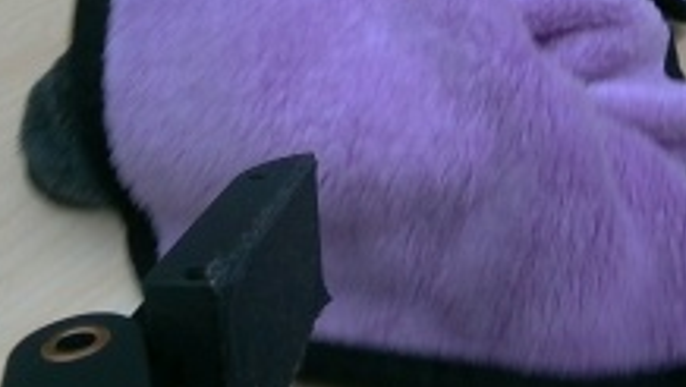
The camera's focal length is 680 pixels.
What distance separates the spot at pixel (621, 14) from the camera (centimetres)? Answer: 18.1
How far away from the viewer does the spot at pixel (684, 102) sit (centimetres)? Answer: 17.2
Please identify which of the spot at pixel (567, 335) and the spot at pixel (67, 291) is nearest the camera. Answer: spot at pixel (567, 335)
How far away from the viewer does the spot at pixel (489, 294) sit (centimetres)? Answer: 14.3
